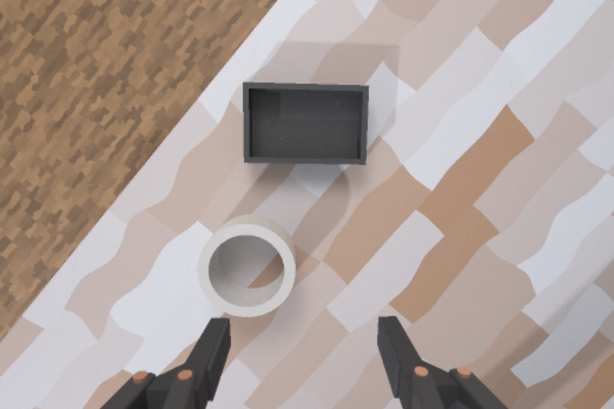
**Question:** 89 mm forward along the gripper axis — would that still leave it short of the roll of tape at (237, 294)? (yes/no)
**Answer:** Yes.

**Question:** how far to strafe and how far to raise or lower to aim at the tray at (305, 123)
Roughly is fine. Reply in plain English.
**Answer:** The alignment correction needed for the tray at (305, 123) in the end effector's frame is 2 mm to the right and 90 mm up.

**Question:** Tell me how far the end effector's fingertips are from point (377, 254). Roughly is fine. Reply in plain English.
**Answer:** Distance from the fingertips to point (377, 254): 265 mm.

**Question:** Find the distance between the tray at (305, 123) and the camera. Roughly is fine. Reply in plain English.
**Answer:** The camera is separated from the tray at (305, 123) by 392 mm.

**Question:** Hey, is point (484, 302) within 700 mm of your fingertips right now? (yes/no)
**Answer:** Yes.

